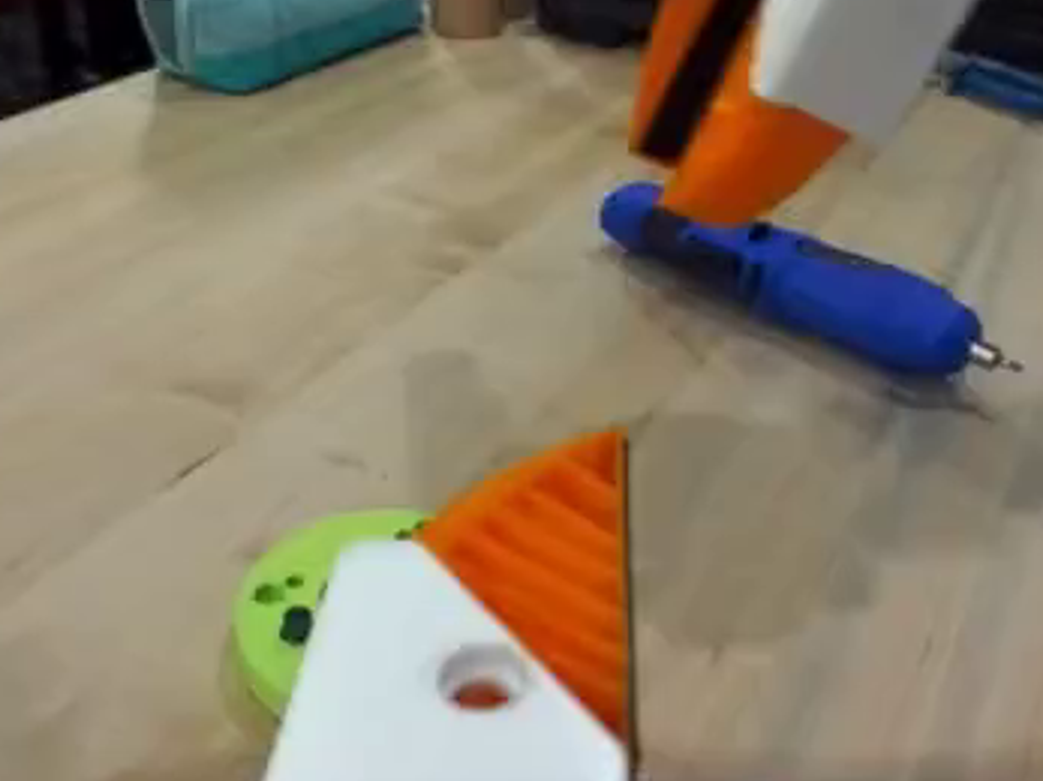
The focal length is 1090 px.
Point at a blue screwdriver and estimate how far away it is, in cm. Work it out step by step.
Position in the image: (795, 292)
Endpoints: (602, 203), (998, 361)
Size in pixels = √((998 - 602)² + (361 - 203)²) = 426 px
Actual size ≈ 21.7 cm
Depth = focal length × actual size / size in pixels = 1090 × 21.7 / 426 = 55.5 cm
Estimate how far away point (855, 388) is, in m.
0.513
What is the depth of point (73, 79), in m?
1.993
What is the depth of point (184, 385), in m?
0.462
